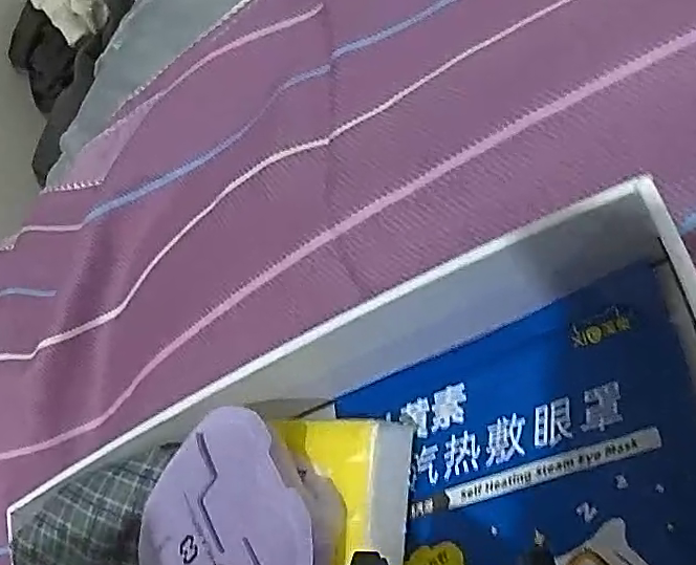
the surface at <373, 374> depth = 17.2 centimeters.
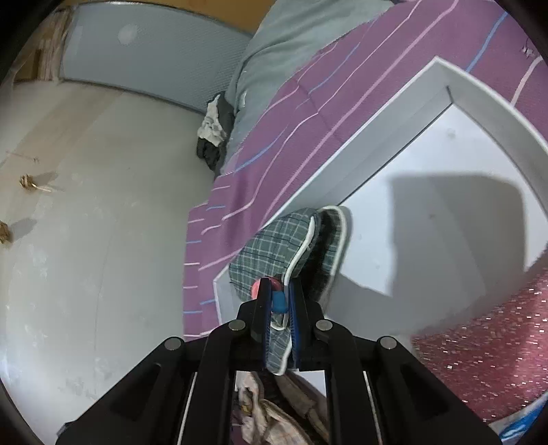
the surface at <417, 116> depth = 8.7 centimeters.
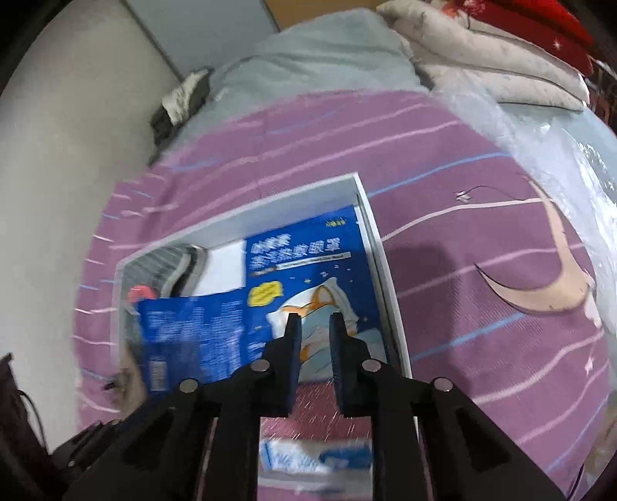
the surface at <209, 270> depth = 19.9 centimeters.
